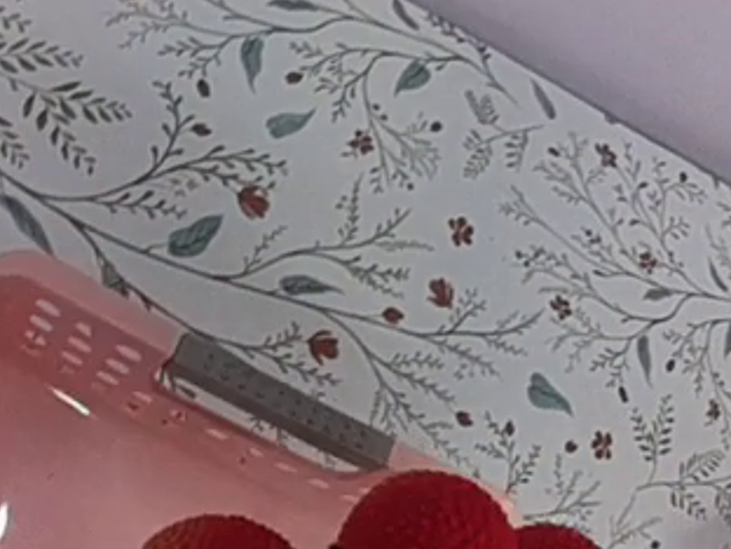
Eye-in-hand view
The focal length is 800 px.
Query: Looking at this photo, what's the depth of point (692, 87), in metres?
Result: Looks like 0.510 m.
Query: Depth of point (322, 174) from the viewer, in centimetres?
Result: Looks like 39.3 cm.
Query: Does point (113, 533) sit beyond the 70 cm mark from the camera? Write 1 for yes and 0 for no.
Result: 0
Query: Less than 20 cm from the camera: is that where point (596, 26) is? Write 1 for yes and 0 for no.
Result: 0
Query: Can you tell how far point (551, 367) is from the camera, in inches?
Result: Approximately 16.7 in.
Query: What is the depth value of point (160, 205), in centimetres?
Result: Its depth is about 34.6 cm.
